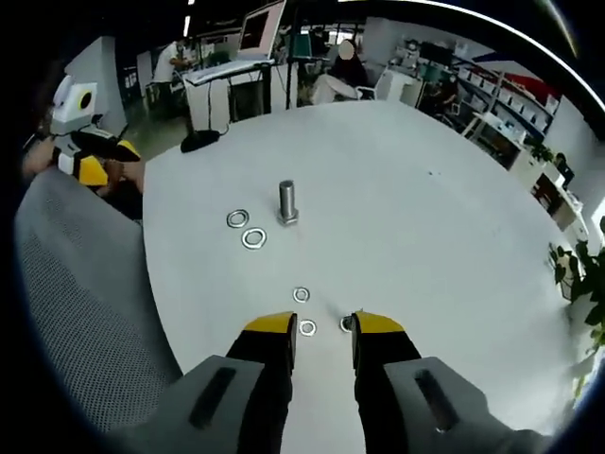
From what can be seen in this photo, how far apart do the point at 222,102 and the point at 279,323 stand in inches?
90.27

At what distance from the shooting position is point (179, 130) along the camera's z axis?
7.185 ft

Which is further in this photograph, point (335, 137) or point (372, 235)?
point (335, 137)

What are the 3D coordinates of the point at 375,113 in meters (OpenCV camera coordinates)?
(0.233, -0.441, 0.675)

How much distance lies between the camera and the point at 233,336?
0.611 feet

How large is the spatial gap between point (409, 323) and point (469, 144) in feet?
2.92

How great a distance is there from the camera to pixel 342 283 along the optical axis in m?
0.24

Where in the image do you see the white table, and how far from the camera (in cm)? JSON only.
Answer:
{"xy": [406, 208], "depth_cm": 33.6}

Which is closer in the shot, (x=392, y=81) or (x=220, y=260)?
(x=220, y=260)

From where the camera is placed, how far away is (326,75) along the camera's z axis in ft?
6.07

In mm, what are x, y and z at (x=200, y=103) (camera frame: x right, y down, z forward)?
(-1235, -1300, 1579)

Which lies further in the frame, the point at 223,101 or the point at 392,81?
the point at 392,81

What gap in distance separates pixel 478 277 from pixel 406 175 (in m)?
0.27

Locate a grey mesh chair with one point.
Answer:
(85,312)

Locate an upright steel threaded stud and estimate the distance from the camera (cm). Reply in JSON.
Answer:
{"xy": [287, 201], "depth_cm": 26.0}

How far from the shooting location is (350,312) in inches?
8.49

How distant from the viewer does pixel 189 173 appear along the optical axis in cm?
36.2

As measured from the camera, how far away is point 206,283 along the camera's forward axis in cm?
22.2

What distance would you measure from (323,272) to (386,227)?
128mm

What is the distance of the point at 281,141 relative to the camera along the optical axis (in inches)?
17.89
